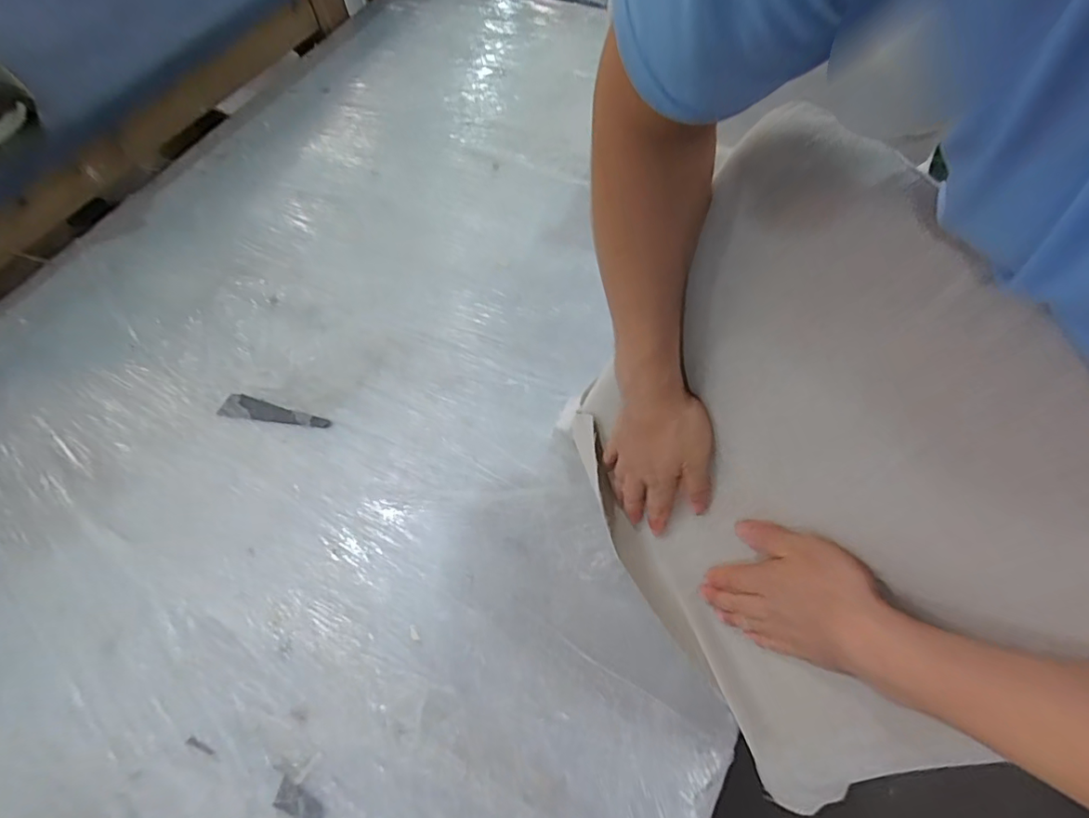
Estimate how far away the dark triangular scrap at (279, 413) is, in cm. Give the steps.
Opposite edges: (218, 408), (331, 421)
True size ≈ 15.1 cm
Apparent size = sqrt((331 - 218)^2 + (421 - 408)^2) = 114 px
Focal length ≈ 520 px
Distance = focal length * true size / apparent size = 520 * 15.1 / 114 = 68.9 cm
